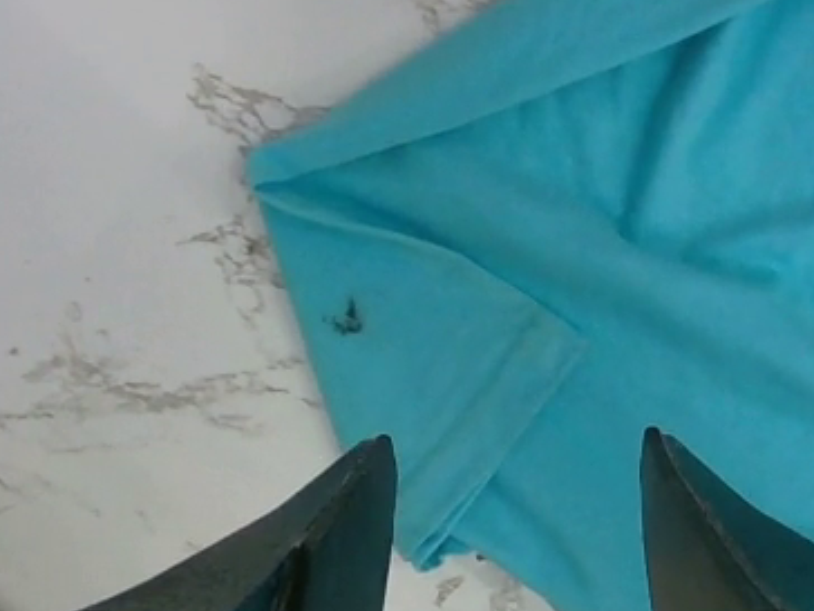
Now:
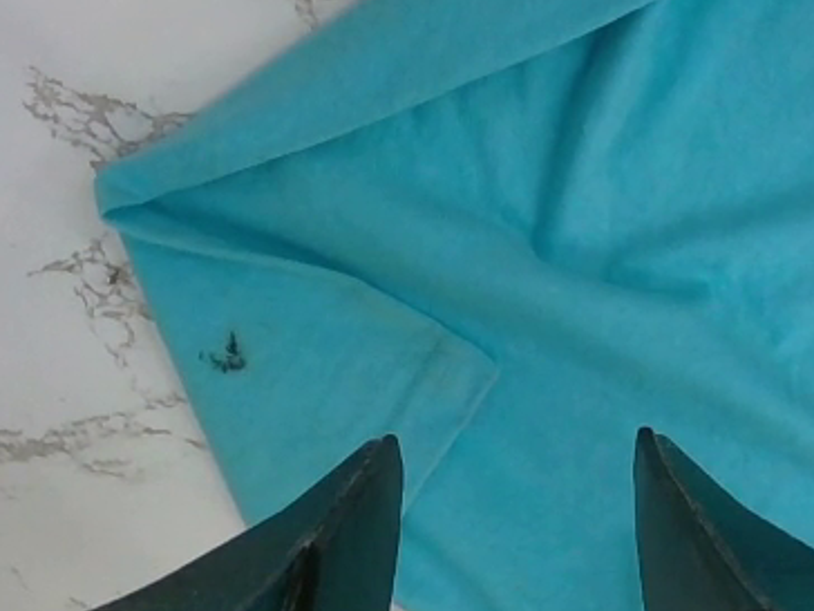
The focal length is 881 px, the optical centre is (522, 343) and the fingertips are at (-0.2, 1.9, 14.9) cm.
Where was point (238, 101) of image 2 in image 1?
[369, 96]
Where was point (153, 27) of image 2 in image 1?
[301, 33]
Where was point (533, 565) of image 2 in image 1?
[608, 525]
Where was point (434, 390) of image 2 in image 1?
[527, 359]
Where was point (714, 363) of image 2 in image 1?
[780, 345]
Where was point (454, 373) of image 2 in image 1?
[545, 344]
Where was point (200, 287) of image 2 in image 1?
[327, 257]
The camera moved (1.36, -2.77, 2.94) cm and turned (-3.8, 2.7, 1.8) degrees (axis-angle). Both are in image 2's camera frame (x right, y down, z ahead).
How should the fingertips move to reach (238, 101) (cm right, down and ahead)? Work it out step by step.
In image 1: (369, 96)
Lens distortion: small
Without the rotation = (369, 96) rotated by (3.8, -2.7, -1.8) degrees = (313, 35)
Disparity in x = 313 - 238 = 75 px
Pixels from centre = 313 - 522 = -209 px
Depth = (focal length × move right - pixels from centre × move ahead) / disparity = (881 × 1.36 - (-209) × 2.94) / 75 = (1198.16 - (-614.46)) / 75 = 1812.62 / 75 = 24.2 cm
Right of the camera = (x - centre x) × depth / focal length = (238 - 522) × 24.2 / 881 = -7.8 cm
Down from the camera = (y - centre y) × depth / focal length = (101 - 343) × 24.2 / 881 = -6.6 cm
Offset = (right, down, depth) - fingertips = (-7.8, -6.6, 24.2) - (-0.2, 1.9, 14.9) = (-7.6, -8.5, 9.3) cm
If I closed now, would that point be between the fingertips? no
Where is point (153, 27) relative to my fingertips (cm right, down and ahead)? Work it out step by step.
In image 1: (301, 33)
Lens distortion: small
Without the rotation = (301, 33) rotated by (3.8, -2.7, -1.8) degrees = (239, -31)
Disparity in x = 239 - 153 = 86 px
Pixels from centre = 239 - 522 = -283 px
Depth = (focal length × move right - pixels from centre × move ahead) / disparity = (881 × 1.36 - (-283) × 2.94) / 86 = (1198.16 - (-832.02)) / 86 = 2030.18 / 86 = 23.6 cm
Right of the camera = (x - centre x) × depth / focal length = (153 - 522) × 23.6 / 881 = -9.9 cm
Down from the camera = (y - centre y) × depth / focal length = (27 - 343) × 23.6 / 881 = -8.5 cm
Offset = (right, down, depth) - fingertips = (-9.9, -8.5, 23.6) - (-0.2, 1.9, 14.9) = (-9.7, -10.4, 8.7) cm
If I closed now, would that point be between the fingertips? no
